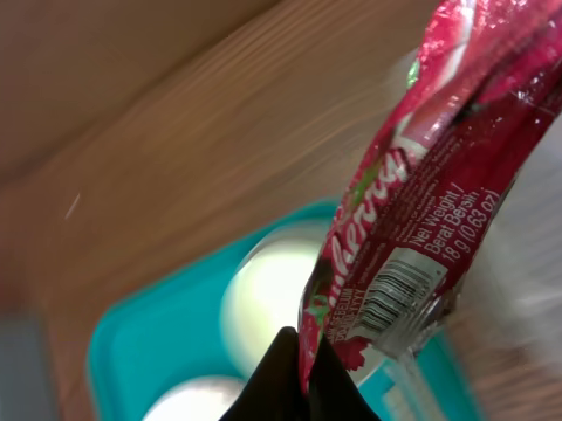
Let me know the depth of pixel (135,360).
Options: 17 centimeters | 37 centimeters
37 centimeters
From this vantage point, how far off is pixel (40,25)?
Options: 179 centimeters | 100 centimeters | 31 centimeters | 56 centimeters
31 centimeters
Given pixel (443,368) and pixel (13,174), return the one closer to the camera.
Options: pixel (443,368) | pixel (13,174)
pixel (443,368)
Identify whichever of pixel (459,394) and pixel (56,398) lies farther from the camera.
Options: pixel (459,394) | pixel (56,398)
pixel (56,398)
How far back from the lens is pixel (162,156)?
Options: 73 centimeters | 40 centimeters
40 centimeters
